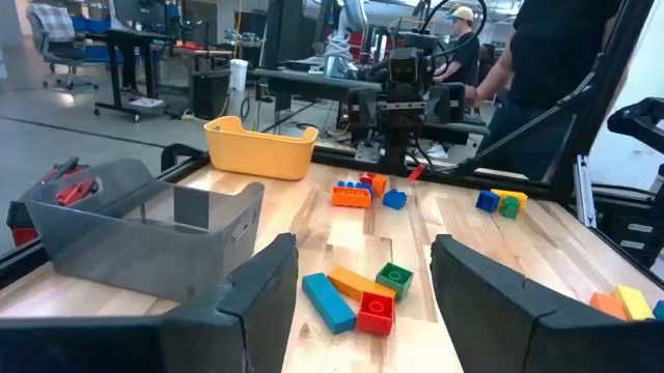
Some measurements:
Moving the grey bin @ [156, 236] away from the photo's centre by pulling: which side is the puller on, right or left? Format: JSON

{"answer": "left"}

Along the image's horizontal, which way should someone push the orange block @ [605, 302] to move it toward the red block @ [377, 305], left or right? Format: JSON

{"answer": "left"}

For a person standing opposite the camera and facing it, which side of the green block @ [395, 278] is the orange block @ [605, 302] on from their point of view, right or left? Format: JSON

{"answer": "left"}

